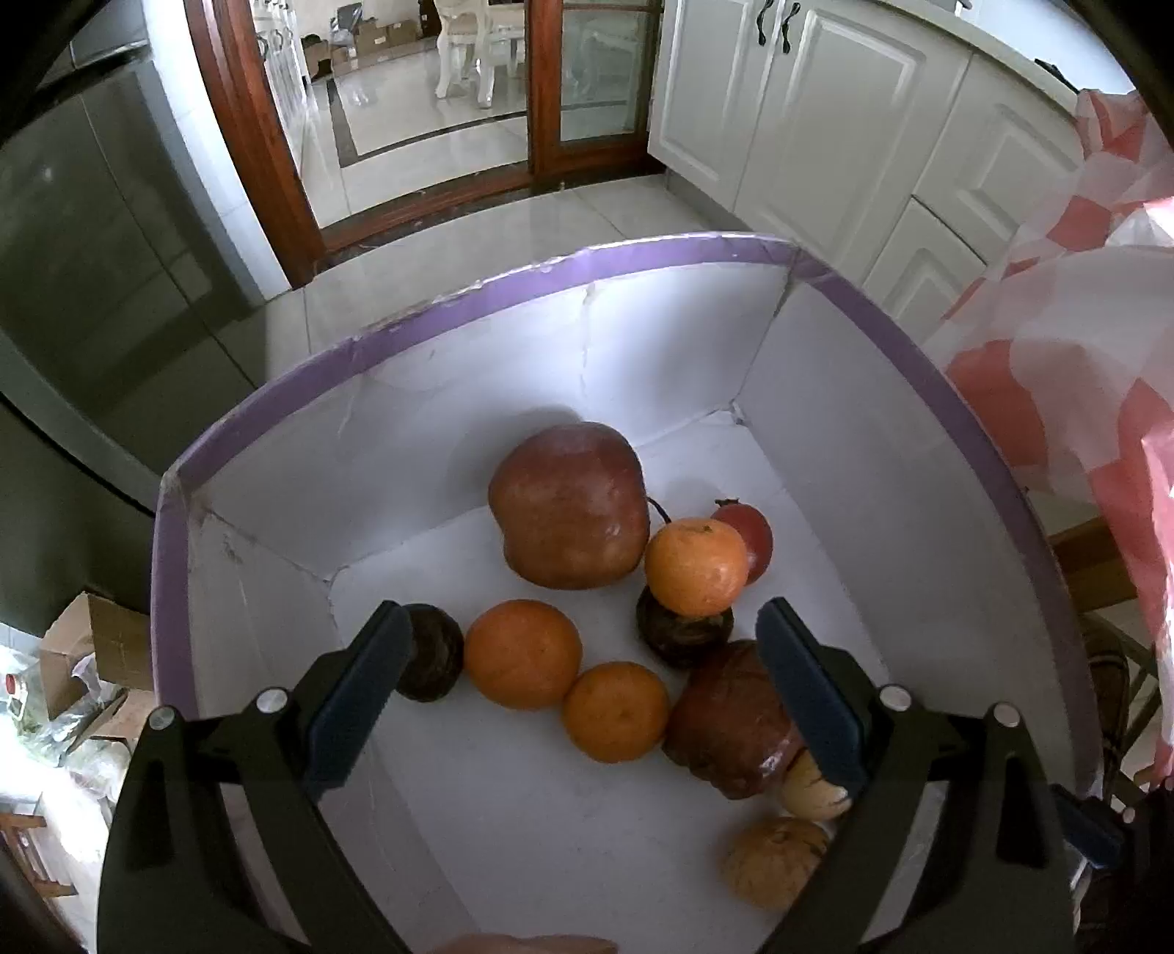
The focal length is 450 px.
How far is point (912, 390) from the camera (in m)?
0.13
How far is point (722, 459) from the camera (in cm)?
23.2
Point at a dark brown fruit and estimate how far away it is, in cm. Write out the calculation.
Position in the image: (569, 505)
Edge pixels: (556, 425), (580, 588)
Apparent size = sqrt((580 - 556)**2 + (588 - 425)**2) = 165 px
Real size ~ 6.2 cm
Distance from the camera = focal length * real size / apparent size = 450 * 6.2 / 165 = 16.9 cm
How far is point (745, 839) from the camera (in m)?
0.14
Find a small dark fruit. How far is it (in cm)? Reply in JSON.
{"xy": [438, 643], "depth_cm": 16.9}
